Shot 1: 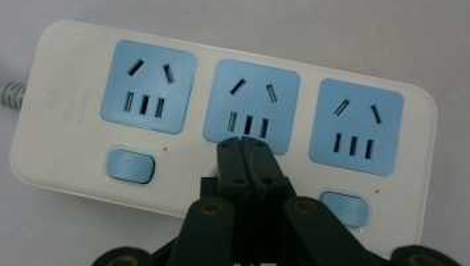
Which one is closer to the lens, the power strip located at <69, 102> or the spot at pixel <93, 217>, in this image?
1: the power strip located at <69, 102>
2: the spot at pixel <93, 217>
1: the power strip located at <69, 102>
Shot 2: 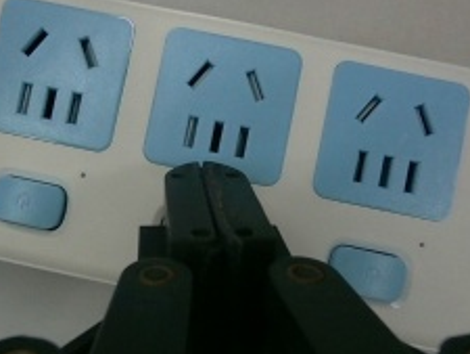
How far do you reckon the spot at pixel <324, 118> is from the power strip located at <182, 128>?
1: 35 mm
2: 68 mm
1: 35 mm
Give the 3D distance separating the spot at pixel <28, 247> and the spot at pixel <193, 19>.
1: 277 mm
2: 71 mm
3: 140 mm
2: 71 mm
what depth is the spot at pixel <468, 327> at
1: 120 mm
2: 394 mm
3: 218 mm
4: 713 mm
1: 120 mm
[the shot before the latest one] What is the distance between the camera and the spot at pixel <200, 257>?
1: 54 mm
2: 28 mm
1: 54 mm
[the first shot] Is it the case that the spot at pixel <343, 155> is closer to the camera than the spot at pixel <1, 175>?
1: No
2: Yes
2: Yes
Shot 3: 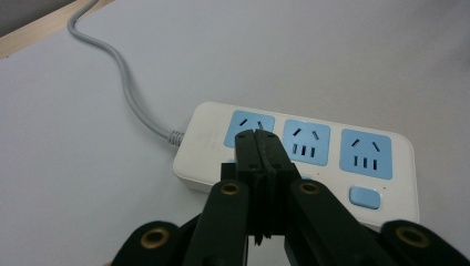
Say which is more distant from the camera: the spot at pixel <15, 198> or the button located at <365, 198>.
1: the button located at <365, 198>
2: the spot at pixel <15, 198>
2: the spot at pixel <15, 198>
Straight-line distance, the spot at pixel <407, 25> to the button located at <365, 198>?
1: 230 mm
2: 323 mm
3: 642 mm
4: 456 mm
1: 230 mm
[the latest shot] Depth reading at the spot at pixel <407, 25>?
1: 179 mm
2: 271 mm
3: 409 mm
2: 271 mm
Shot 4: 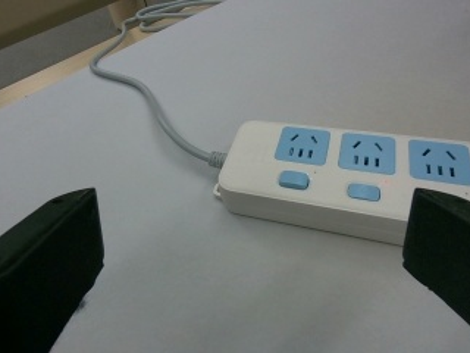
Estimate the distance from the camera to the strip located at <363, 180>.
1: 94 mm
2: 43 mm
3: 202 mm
3: 202 mm
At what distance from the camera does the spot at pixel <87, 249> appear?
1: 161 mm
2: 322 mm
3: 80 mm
3: 80 mm
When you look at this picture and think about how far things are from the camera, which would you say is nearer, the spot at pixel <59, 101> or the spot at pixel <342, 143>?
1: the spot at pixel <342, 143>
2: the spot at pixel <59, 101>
1: the spot at pixel <342, 143>
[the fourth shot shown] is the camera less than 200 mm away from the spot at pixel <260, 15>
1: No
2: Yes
1: No
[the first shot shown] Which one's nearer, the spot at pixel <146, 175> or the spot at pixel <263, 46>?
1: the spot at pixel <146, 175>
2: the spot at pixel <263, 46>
1: the spot at pixel <146, 175>
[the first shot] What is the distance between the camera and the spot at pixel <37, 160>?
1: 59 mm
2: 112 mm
2: 112 mm
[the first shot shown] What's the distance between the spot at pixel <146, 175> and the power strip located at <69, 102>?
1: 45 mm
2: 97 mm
1: 45 mm
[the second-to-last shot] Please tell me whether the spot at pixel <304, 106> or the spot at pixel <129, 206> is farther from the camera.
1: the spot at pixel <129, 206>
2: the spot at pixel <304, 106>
2: the spot at pixel <304, 106>
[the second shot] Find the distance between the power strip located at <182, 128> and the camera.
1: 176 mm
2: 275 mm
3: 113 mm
3: 113 mm
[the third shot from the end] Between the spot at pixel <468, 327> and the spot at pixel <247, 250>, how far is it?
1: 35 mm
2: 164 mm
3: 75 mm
3: 75 mm
